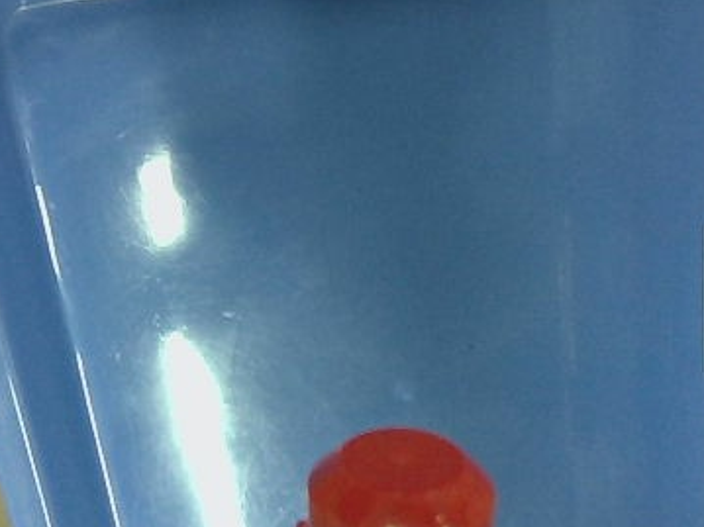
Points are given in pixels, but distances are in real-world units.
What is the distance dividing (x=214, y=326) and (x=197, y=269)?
20 millimetres

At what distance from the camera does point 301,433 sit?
0.31 metres

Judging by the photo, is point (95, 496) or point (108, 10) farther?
point (95, 496)

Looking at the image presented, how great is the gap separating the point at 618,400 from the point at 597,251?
56 mm

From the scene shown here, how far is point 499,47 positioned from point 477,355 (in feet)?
0.34

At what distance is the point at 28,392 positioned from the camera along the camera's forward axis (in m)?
0.28

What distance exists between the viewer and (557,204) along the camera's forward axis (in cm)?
30.2

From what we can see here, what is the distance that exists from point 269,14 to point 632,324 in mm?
159

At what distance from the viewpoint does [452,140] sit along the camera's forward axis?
0.29 m

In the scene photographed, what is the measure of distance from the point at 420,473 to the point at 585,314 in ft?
0.65

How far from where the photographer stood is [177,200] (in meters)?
0.29

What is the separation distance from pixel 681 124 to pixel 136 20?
0.571ft

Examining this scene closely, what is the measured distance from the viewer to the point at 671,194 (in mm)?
304

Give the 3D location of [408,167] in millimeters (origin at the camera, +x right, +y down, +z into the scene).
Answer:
(18, -31, 293)

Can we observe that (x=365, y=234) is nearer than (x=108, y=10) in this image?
No

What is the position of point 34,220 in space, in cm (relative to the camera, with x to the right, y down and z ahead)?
(-9.9, -1.3, 28.2)

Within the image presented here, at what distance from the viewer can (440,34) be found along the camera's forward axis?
28.3 cm

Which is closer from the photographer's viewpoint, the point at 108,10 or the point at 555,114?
the point at 108,10

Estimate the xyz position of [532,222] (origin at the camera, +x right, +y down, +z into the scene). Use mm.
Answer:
(59, -13, 303)

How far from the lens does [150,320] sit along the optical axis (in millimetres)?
297

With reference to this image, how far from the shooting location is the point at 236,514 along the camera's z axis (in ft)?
1.04
